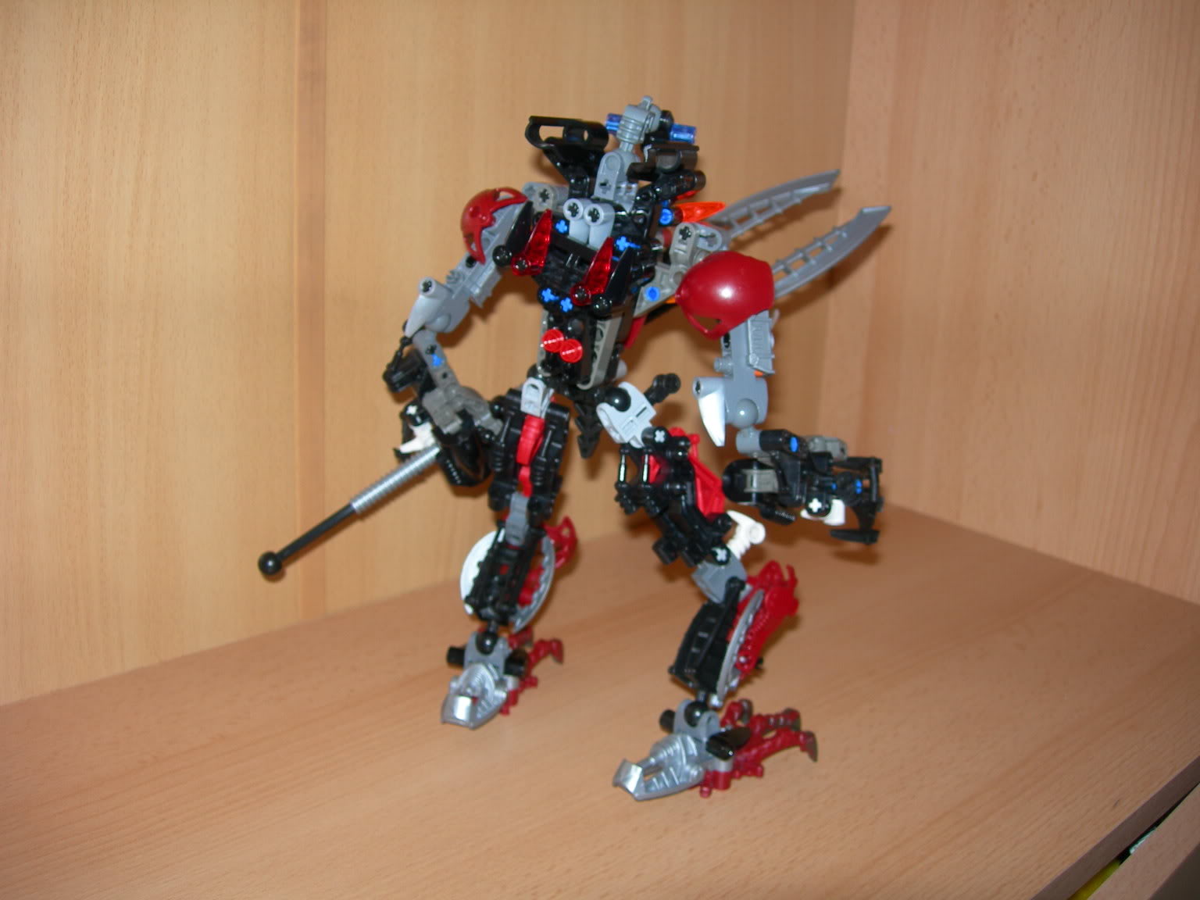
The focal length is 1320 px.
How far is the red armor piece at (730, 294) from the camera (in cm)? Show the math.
Opposite edges: (684, 313), (769, 265)
Actual size ~ 3.4 cm
Size in the image = sqrt((769 - 684)**2 + (313 - 265)**2) = 98 px
Depth = focal length * actual size / size in the image = 1320 * 3.4 / 98 = 45.8 cm
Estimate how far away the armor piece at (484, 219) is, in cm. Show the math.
Opposite edges: (516, 189), (470, 257)
Actual size ~ 3.2 cm
Size in the image = sqrt((516 - 470)**2 + (257 - 189)**2) = 82 px
Depth = focal length * actual size / size in the image = 1320 * 3.2 / 82 = 51.5 cm
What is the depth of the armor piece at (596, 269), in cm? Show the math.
Opposite edges: (613, 239), (573, 303)
Actual size ~ 2.7 cm
Size in the image = sqrt((613 - 573)**2 + (303 - 239)**2) = 75 px
Depth = focal length * actual size / size in the image = 1320 * 2.7 / 75 = 47.5 cm
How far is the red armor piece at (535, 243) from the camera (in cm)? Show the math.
Opposite edges: (551, 211), (513, 272)
Actual size ~ 2.7 cm
Size in the image = sqrt((551 - 513)**2 + (272 - 211)**2) = 72 px
Depth = focal length * actual size / size in the image = 1320 * 2.7 / 72 = 49.5 cm
